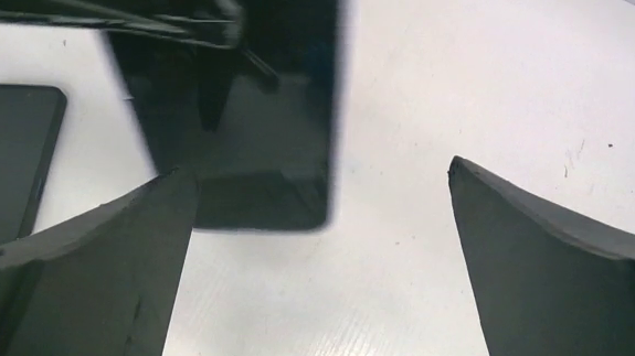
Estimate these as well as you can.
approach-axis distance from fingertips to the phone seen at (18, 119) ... 16.2 cm
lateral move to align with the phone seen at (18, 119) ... Left by 27.6 cm
